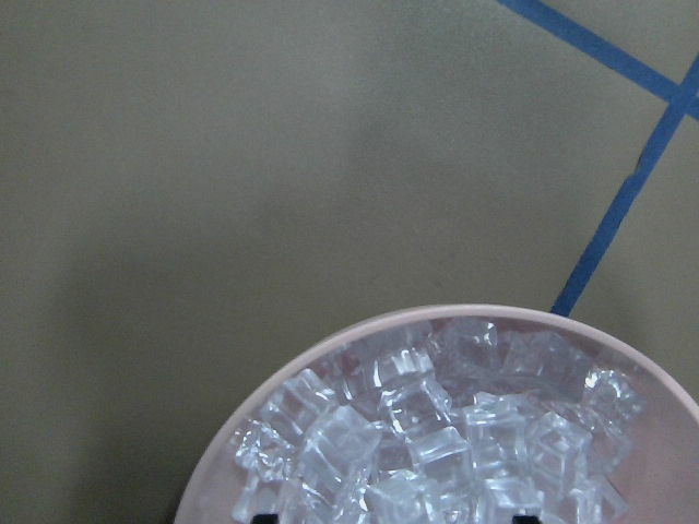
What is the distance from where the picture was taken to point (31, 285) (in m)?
0.250

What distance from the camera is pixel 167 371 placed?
0.258 metres

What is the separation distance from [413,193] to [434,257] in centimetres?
3.4

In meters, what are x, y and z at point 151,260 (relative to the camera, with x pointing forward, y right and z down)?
(0.251, -0.099, 0.000)

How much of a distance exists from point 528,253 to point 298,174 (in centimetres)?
12.3

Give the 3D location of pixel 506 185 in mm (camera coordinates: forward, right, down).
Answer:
(254, 78, -38)

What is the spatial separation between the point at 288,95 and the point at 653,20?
0.601 feet

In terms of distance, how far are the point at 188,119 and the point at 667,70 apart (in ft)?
0.781

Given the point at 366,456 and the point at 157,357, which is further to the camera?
the point at 157,357

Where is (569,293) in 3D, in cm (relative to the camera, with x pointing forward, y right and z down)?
(26.1, 11.3, 1.7)

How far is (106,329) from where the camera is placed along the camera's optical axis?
25.4cm

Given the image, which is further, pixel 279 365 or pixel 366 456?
pixel 279 365

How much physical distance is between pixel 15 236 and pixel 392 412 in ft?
0.656

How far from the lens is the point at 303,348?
259mm

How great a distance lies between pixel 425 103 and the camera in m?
0.248

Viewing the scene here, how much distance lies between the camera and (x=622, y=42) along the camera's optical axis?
0.248 m

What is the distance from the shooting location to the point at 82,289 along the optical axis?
251mm

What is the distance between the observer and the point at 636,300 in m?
0.263

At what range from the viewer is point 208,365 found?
0.258 m

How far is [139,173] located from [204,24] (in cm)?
7.8
